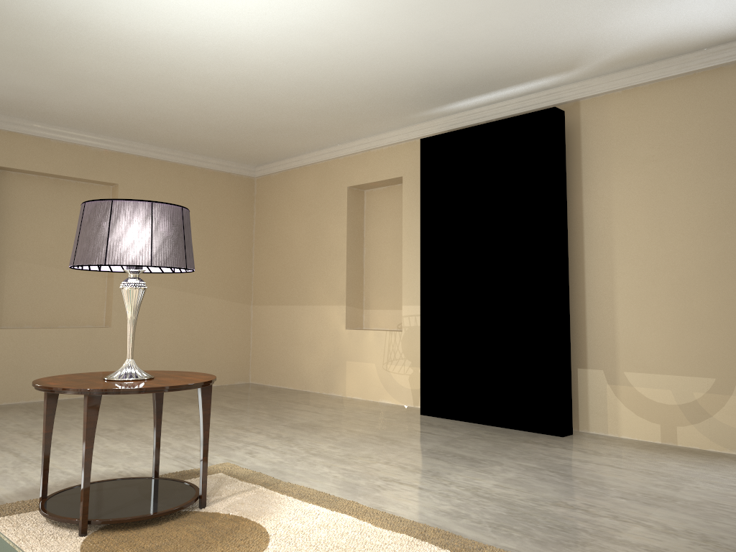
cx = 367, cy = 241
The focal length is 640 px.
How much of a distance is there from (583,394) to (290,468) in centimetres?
210

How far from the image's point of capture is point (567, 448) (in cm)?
369

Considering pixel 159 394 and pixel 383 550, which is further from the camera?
pixel 159 394

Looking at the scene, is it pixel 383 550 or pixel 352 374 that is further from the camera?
pixel 352 374

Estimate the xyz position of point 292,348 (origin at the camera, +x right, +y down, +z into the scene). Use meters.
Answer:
(-0.75, 1.07, 6.38)

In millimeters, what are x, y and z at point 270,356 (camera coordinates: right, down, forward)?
(-1014, 1197, 6629)

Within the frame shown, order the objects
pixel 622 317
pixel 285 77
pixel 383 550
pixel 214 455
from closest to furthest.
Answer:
pixel 383 550
pixel 214 455
pixel 622 317
pixel 285 77

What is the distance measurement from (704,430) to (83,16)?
13.8 ft

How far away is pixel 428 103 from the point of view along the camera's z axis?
486 centimetres

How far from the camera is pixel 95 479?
2918 millimetres

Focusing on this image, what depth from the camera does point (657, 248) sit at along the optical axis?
3951 mm

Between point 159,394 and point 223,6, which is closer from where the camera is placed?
point 159,394

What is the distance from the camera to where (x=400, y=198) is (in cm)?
583

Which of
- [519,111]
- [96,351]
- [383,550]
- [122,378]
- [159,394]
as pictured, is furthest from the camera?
[96,351]

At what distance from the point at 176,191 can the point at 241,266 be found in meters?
1.07

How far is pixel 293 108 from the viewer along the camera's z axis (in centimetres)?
502

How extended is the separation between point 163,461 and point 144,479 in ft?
1.91

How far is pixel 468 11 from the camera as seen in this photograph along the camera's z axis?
3.38 meters

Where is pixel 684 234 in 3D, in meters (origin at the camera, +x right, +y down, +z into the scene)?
(1.91, -0.04, 3.85)

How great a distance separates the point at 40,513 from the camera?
2.28m

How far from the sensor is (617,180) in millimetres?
4170

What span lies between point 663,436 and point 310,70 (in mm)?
3190

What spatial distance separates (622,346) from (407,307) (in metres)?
1.83
